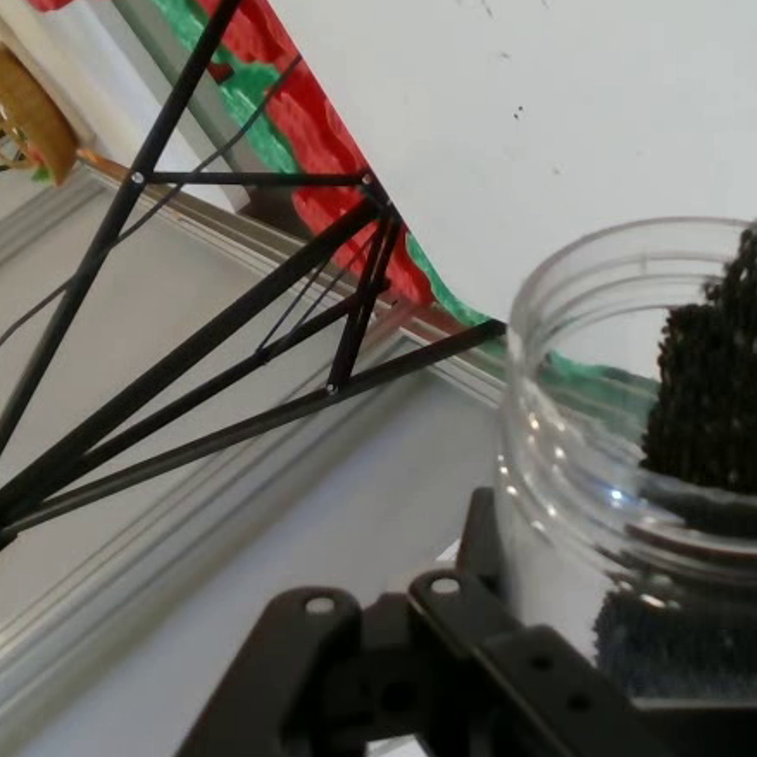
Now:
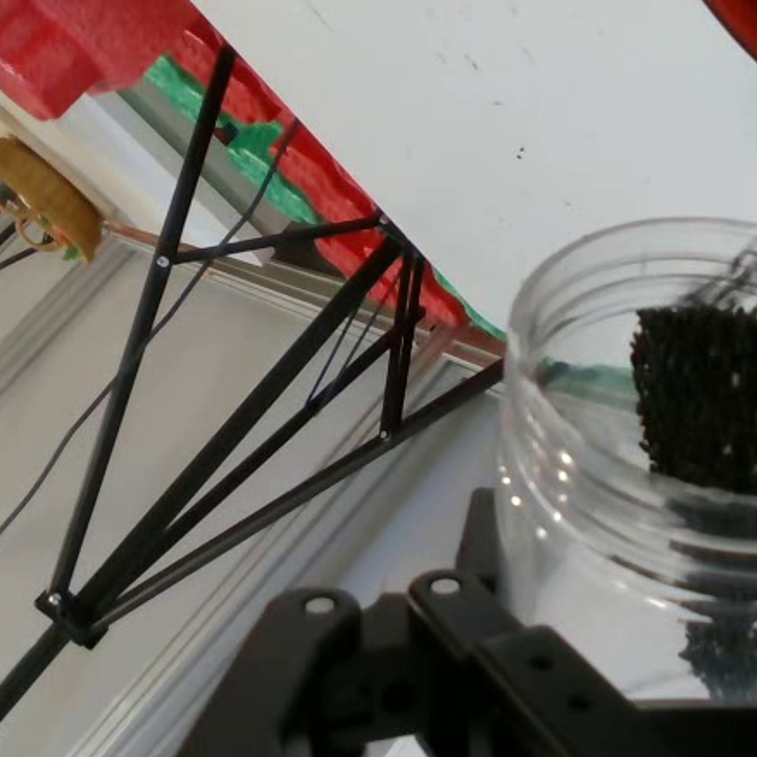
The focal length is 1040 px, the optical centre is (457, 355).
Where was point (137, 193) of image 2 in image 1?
[118, 123]
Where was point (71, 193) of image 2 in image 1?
[52, 113]
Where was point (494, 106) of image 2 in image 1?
[500, 58]
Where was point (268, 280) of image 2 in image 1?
[231, 231]
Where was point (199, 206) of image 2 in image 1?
[179, 137]
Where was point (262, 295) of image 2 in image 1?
[223, 245]
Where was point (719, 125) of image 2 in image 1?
[720, 99]
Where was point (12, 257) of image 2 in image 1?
out of view
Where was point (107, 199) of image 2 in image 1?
[88, 125]
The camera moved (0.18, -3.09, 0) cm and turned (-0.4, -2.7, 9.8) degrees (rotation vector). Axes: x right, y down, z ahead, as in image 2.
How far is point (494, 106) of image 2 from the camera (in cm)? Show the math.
In image 1: (500, 58)
Lens distortion: small
Without the rotation = (500, 58) rotated by (0.4, 2.7, -9.8) degrees = (497, 42)
Disparity in y = 42 - 106 = -64 px
Pixels from centre = 42 - 355 = -313 px
Depth = (focal length * move down - pixels from centre * move ahead) / disparity = (1040 * (-3.09) - (-313) * 0) / (-64) = (-3213.6 - 0) / (-64) = -3213.6 / (-64) = 50.2 cm
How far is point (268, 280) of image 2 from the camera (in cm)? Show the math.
In image 1: (231, 231)
Lens distortion: small
Without the rotation = (231, 231) rotated by (0.4, 2.7, -9.8) degrees = (263, 261)
Disparity in y = 261 - 280 = -19 px
Pixels from centre = 261 - 355 = -94 px
Depth = (focal length * move down - pixels from centre * move ahead) / disparity = (1040 * (-3.09) - (-94) * 0) / (-19) = (-3213.6 - 0) / (-19) = -3213.6 / (-19) = 169.1 cm
